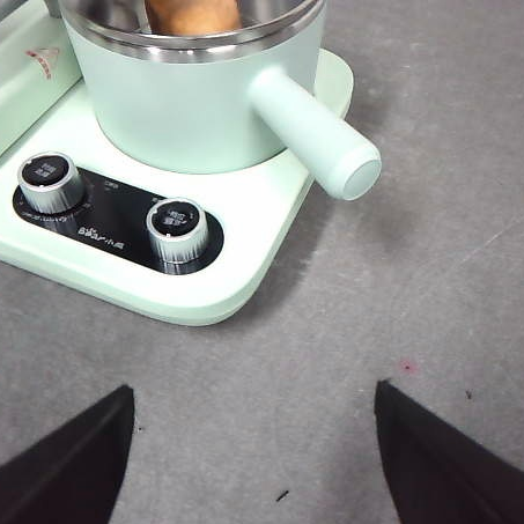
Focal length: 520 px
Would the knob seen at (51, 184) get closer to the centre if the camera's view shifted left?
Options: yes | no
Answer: yes
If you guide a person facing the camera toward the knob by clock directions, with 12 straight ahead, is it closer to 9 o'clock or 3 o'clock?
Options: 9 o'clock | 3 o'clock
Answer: 3 o'clock
